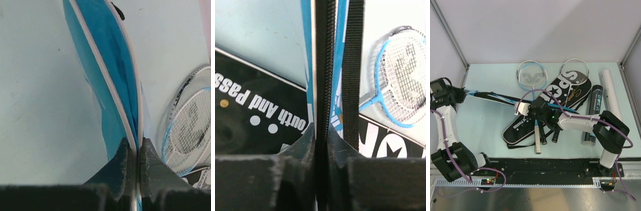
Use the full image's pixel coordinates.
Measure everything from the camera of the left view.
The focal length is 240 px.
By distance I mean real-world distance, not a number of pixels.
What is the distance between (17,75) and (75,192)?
0.298m

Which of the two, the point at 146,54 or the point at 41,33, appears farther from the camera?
the point at 146,54

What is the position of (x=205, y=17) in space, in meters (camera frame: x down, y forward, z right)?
(-0.202, 0.525, 0.226)

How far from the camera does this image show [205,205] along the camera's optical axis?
0.101 feet

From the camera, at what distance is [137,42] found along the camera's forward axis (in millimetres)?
418

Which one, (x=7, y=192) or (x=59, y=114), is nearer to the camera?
(x=7, y=192)

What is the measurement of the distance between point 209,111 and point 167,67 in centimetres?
20.4

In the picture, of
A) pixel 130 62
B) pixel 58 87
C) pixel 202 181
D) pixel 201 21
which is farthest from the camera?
pixel 202 181

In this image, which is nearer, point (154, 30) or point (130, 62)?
point (130, 62)

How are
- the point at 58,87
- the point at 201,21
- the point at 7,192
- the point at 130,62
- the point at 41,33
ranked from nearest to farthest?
the point at 7,192 → the point at 130,62 → the point at 41,33 → the point at 58,87 → the point at 201,21

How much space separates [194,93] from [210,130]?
6.83 inches

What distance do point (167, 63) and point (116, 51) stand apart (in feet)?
1.133

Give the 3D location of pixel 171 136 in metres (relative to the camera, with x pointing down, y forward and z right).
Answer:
(0.069, 0.522, 0.147)

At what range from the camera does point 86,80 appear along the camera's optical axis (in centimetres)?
37.1

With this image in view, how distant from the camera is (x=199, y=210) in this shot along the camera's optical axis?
0.100 feet

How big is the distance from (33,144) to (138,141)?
0.238 m

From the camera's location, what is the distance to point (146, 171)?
0.090m

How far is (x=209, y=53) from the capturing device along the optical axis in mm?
579

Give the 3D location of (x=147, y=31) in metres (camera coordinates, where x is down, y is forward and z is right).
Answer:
(-0.132, 0.427, 0.075)

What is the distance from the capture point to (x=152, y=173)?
0.087 metres

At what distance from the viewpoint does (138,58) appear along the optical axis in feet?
1.403

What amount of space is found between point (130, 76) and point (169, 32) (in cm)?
35.3

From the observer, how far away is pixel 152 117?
48.9 cm
